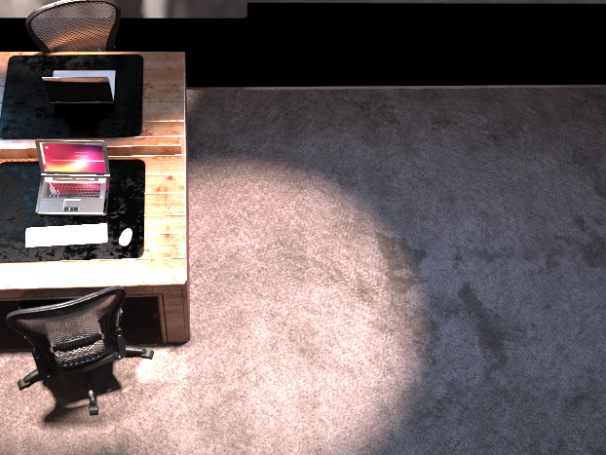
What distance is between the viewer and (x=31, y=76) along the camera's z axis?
538cm

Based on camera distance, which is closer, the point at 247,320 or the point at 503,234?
the point at 247,320

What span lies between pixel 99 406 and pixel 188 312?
0.76 metres

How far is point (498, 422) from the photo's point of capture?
16.9 feet

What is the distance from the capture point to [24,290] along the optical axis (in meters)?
4.61

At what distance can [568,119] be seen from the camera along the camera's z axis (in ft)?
21.5

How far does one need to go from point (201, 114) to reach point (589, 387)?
3227 mm

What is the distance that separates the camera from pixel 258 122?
6293 mm

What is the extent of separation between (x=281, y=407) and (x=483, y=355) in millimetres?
1318

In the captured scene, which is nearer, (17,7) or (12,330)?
(12,330)

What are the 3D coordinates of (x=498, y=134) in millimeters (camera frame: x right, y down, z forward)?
(1445, -685, 6409)

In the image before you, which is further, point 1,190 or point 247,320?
point 247,320

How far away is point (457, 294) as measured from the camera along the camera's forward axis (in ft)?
18.4

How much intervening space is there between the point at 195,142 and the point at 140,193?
1261mm

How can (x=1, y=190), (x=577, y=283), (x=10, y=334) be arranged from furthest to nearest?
1. (x=577, y=283)
2. (x=10, y=334)
3. (x=1, y=190)

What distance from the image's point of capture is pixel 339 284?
5.59m

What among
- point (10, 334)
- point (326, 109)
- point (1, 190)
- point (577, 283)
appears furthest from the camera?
point (326, 109)

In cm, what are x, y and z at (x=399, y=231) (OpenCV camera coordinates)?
(66, 3, 586)

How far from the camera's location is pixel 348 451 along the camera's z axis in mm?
4982

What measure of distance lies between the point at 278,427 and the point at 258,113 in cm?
240

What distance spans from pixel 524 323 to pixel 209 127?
8.45ft

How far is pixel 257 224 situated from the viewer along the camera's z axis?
5.79 m

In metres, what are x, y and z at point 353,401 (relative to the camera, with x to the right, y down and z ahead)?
(0.30, 1.04, 5.15)
